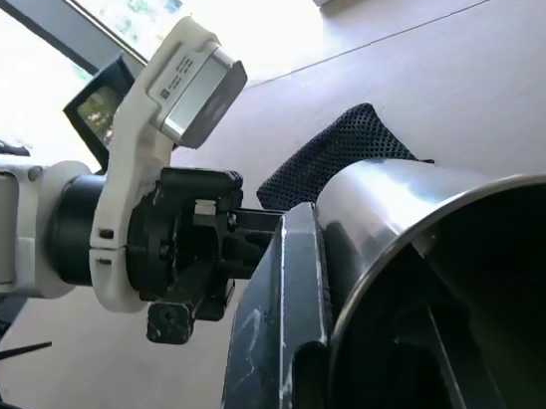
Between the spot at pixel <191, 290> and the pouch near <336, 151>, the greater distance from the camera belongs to the pouch near <336, 151>.
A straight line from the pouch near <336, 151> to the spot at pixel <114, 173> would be 161 millimeters long.
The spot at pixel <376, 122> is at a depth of 257 millimeters.
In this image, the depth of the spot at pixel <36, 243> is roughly 152 millimeters.
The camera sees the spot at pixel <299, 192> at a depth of 275 millimeters.
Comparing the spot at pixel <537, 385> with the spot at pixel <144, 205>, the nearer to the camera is the spot at pixel <537, 385>.
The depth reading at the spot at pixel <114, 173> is 148 millimeters.
